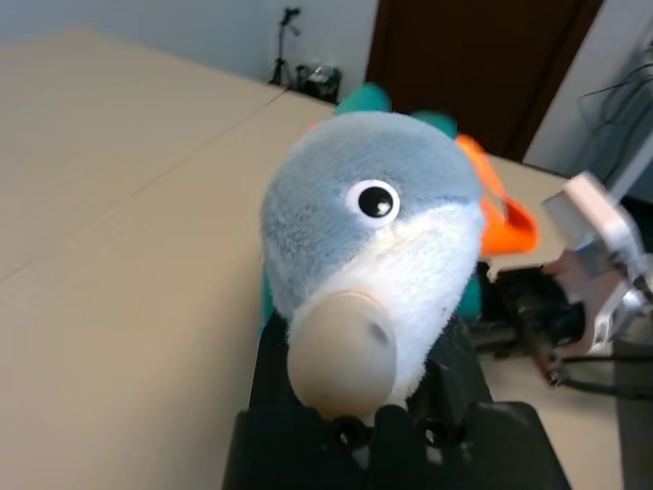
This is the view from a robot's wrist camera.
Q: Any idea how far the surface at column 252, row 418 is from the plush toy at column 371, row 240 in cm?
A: 4.0 cm
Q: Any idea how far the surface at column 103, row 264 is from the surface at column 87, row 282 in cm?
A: 2.6 cm
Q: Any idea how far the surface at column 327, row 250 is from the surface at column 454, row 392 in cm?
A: 3.8 cm
